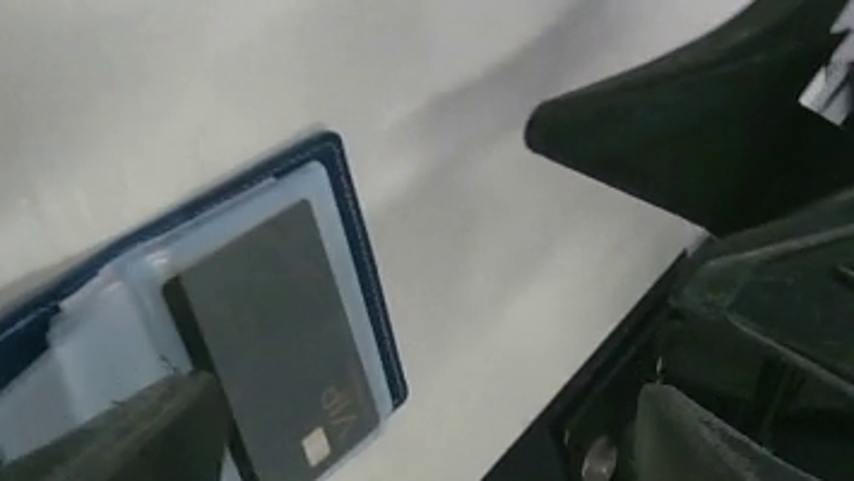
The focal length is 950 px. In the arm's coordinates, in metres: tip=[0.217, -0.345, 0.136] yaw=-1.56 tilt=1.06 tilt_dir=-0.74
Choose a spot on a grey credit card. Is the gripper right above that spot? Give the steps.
Grey credit card: at (261, 313)
Where the gripper would land: (35, 290)
Error right in the picture: about 0.061 m
Error up in the picture: about -0.015 m
Picture right, in the arm's axes = (cos(yaw), sin(yaw)) = (cos(-1.56), sin(-1.56)) = (0.011, -1.000)
Picture up, in the arm's axes = (-sin(yaw), cos(yaw)) = (1.000, 0.011)
Move = error right * picture right + error up * picture up = 0.061 * (0.011, -1.000) + (-0.015) * (1.000, 0.011) = (-0.014, -0.061) m
Target = tip + move = (0.217, -0.345) + (-0.014, -0.061) = (0.203, -0.406) m
Distance to move = sqrt((-0.014)^2 + (-0.061)^2) = 0.063 m
Lined up (within 0.02 m)? 0.063 >= 0.02, so no
